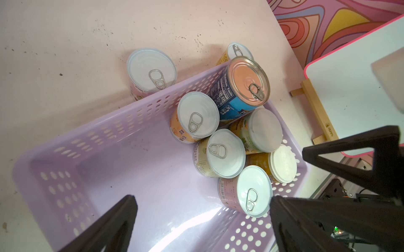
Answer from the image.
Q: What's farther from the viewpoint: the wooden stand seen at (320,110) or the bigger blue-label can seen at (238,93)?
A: wooden stand
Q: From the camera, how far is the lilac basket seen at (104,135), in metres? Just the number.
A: 0.182
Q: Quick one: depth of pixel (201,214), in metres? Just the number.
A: 0.248
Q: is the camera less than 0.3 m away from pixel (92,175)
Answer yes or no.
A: Yes.
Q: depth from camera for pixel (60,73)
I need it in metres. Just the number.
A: 0.222
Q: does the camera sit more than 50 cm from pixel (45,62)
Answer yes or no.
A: No.
